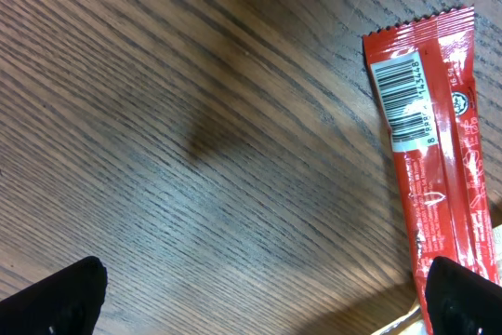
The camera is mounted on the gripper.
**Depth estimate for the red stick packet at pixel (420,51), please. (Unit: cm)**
10.0 cm

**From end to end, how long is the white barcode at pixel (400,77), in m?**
0.032 m

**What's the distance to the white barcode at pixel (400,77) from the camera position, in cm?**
10.3 cm

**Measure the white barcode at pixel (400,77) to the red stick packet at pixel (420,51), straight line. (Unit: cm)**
1.0 cm

